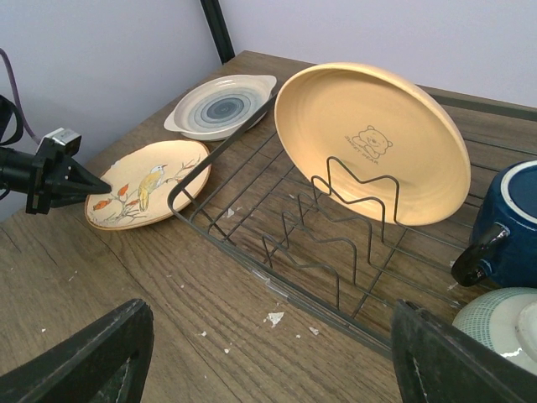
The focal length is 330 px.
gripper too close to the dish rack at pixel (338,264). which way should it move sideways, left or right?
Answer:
left
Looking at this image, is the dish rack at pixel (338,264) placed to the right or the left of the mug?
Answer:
left
